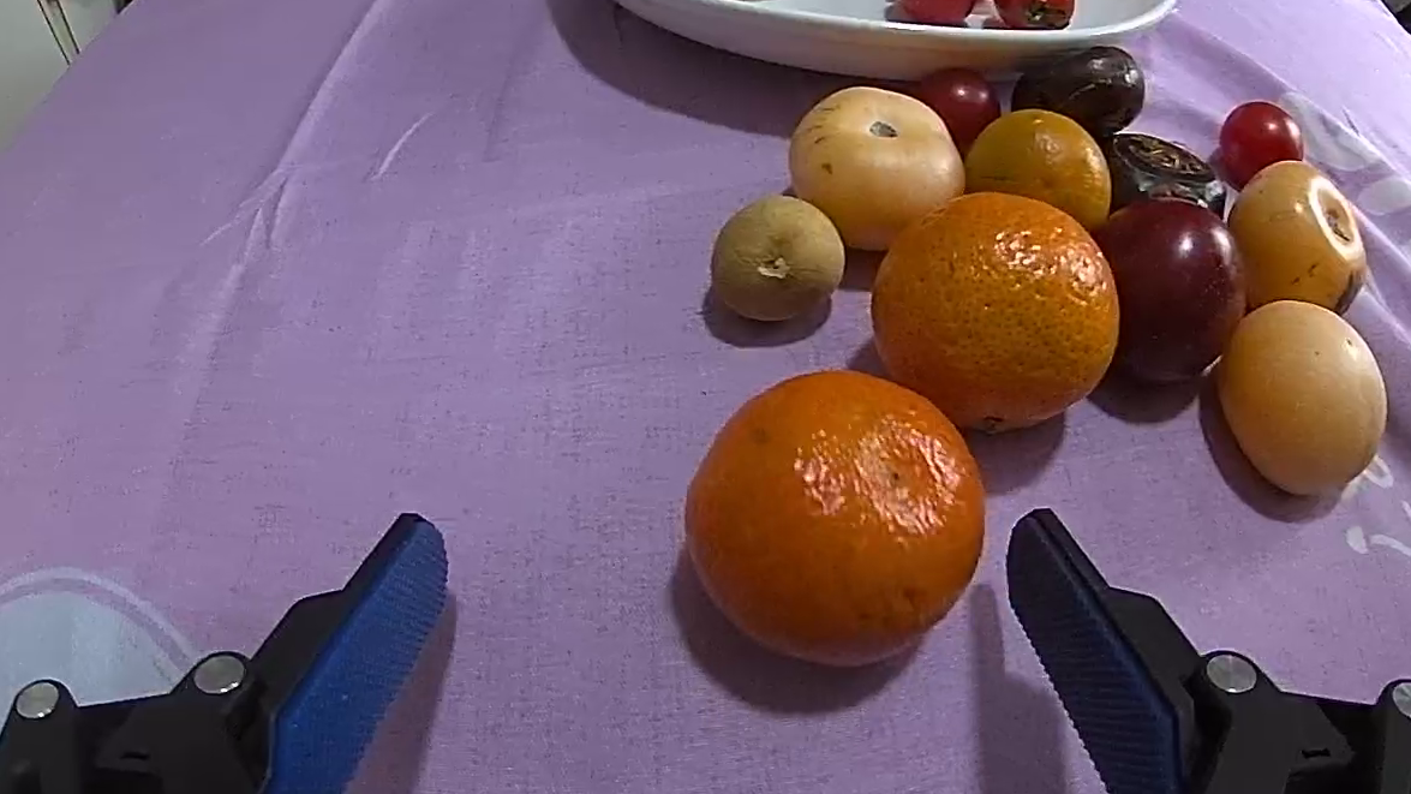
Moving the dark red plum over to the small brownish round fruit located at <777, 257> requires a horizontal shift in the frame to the left.
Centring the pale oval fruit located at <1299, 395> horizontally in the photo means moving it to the left.
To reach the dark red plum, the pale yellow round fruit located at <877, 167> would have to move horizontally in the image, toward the right.
